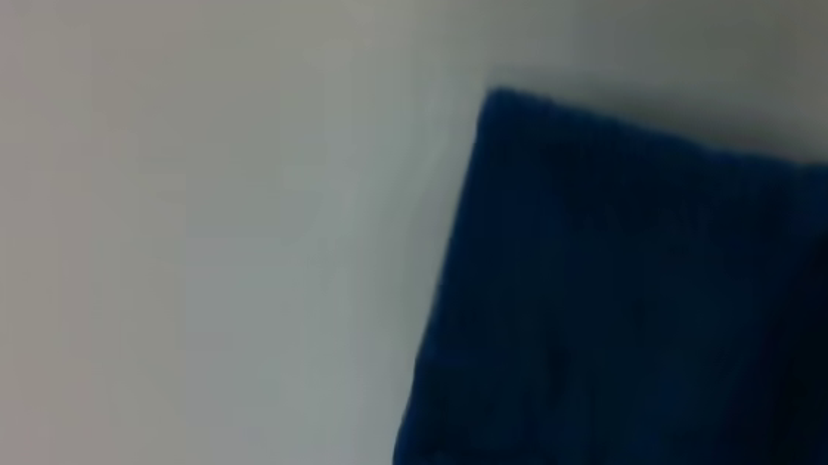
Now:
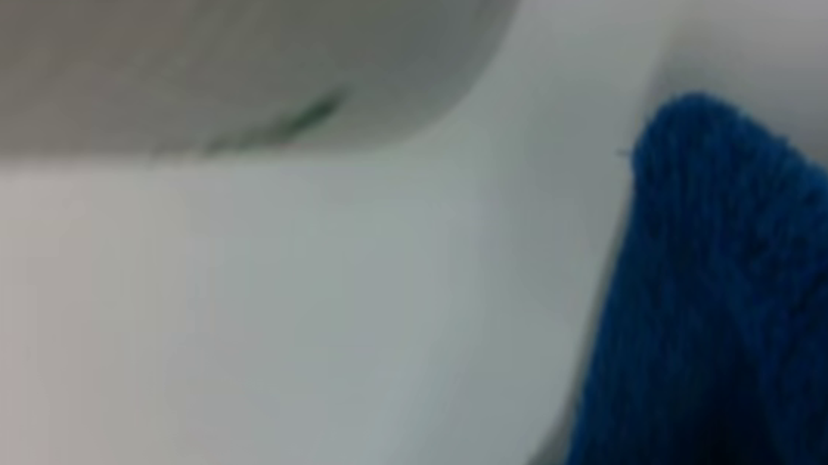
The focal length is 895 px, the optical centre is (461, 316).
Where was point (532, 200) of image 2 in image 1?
out of view
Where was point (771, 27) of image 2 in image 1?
out of view
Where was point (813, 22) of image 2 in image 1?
out of view
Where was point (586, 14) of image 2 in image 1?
out of view
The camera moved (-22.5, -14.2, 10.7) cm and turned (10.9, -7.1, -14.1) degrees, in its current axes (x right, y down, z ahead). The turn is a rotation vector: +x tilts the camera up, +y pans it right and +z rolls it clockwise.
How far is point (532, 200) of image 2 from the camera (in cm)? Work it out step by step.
In image 1: out of view, so can't triangulate
Depth by eye ≈ 12.7 cm
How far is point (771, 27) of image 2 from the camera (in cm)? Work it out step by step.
In image 1: out of view, so can't triangulate
Depth by eye ≈ 12.0 cm
